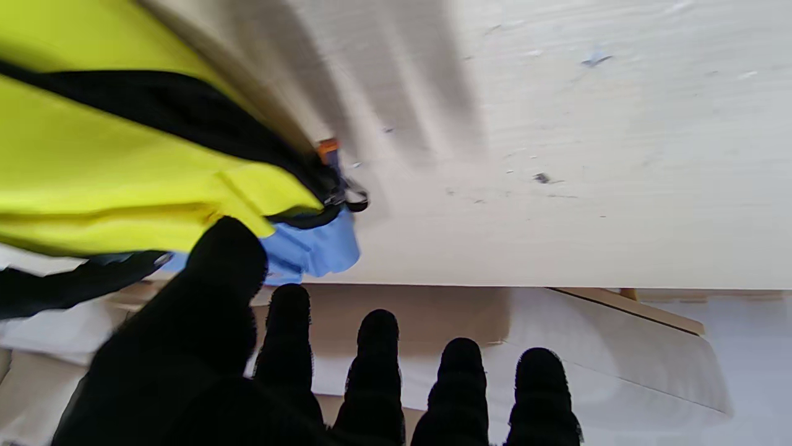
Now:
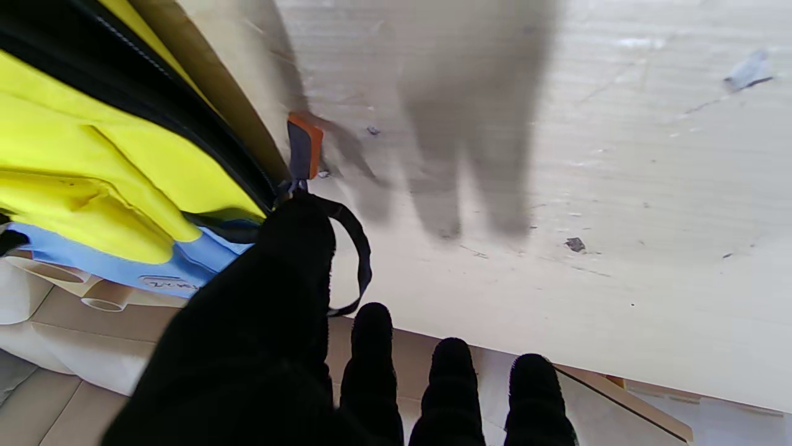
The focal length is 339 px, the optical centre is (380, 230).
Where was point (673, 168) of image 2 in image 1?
[580, 115]
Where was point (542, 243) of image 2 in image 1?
[519, 182]
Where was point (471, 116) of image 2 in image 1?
[446, 109]
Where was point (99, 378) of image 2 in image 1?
hidden
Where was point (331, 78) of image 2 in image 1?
[354, 103]
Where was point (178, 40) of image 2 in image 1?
[254, 99]
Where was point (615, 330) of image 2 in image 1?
[602, 243]
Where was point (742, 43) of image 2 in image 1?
[583, 43]
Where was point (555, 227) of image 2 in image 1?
[524, 168]
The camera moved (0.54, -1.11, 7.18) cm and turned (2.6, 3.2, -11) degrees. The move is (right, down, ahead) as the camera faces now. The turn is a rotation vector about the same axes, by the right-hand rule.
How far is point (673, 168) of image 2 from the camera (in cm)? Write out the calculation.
Same point in image 1: (580, 115)
Lens distortion: small
Corrected for the turn = (580, 115) rotated by (-2.6, -3.2, 11) degrees = (569, 172)
Parallax in x = 569 - 673 = -104 px
Pixels from centre = 569 - 380 = 189 px
Depth = (focal length × move right - pixels from centre × move ahead) / parallax = (339 × 0.54 - 189 × 7.18) / (-104) = (183.06 - 1357.02) / (-104) = -1173.96 / (-104) = 11.3 cm
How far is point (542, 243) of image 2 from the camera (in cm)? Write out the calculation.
Same point in image 1: (519, 182)
Lens distortion: small
Corrected for the turn = (519, 182) rotated by (-2.6, -3.2, 11) degrees = (502, 223)
Parallax in x = 502 - 542 = -40 px
Pixels from centre = 502 - 380 = 122 px
Depth = (focal length × move right - pixels from centre × move ahead) / parallax = (339 × 0.54 - 122 × 7.18) / (-40) = (183.06 - 875.96) / (-40) = -692.9 / (-40) = 17.3 cm
